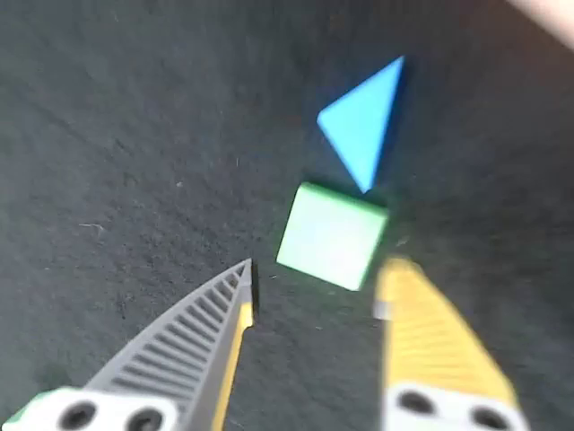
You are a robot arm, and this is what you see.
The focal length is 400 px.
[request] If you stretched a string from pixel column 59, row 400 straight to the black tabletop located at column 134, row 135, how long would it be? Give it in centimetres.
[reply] About 15.2 cm.
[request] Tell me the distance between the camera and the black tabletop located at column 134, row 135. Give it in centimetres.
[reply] About 20.2 cm.
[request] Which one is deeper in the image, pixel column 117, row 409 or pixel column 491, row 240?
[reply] Pixel column 491, row 240.
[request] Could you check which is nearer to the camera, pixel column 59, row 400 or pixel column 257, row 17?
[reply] Pixel column 59, row 400.
